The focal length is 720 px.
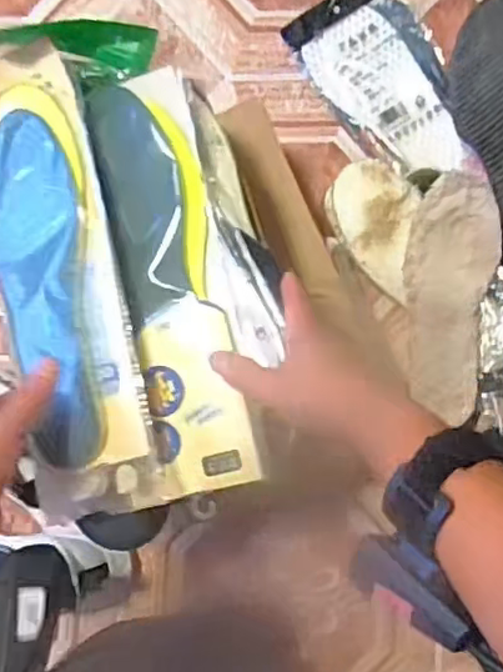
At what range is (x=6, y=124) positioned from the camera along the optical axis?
0.500 m

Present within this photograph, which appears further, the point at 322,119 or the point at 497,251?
the point at 322,119

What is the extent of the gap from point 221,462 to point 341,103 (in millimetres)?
426

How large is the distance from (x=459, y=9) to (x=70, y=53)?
433 millimetres

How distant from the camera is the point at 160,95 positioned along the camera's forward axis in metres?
0.494

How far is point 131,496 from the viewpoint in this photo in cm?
47.9

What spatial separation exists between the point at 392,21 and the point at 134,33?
0.347m

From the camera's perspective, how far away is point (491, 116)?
0.678m

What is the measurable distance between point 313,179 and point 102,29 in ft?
0.960

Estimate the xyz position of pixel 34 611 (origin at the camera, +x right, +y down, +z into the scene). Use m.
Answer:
(-0.110, 0.140, 0.363)

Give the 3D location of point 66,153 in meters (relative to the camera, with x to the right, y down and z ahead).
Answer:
(-0.121, -0.119, 0.487)

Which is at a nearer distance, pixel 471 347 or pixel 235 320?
pixel 235 320

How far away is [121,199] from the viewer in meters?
0.503

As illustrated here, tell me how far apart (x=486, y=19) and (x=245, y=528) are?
549 millimetres

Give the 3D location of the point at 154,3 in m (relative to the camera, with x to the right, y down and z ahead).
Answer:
(-0.100, -0.344, 0.773)

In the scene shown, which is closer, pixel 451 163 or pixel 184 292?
pixel 184 292

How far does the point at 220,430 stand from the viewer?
472mm

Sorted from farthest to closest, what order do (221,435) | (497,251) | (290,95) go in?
(290,95), (497,251), (221,435)

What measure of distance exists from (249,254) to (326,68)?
0.333 m

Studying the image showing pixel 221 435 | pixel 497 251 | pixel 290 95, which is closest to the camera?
pixel 221 435

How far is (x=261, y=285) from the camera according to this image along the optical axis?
48.7 cm

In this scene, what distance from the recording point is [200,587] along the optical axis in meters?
0.748

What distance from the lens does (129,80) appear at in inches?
19.73
